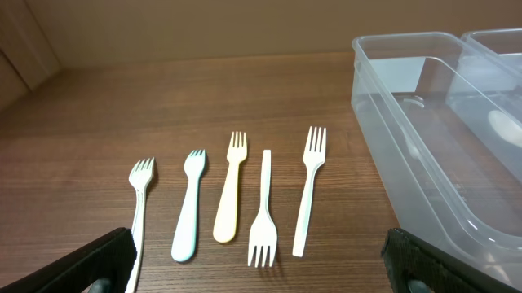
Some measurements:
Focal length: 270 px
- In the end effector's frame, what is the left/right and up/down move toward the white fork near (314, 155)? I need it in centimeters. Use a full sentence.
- The alignment correction needed for the white fork near (314, 155) in the gripper's own frame is 7 cm to the right and 9 cm down.
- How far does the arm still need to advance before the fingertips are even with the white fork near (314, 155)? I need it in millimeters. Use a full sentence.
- Along where the gripper points, the separation between its tips and the white fork near (314, 155) is 226 mm.
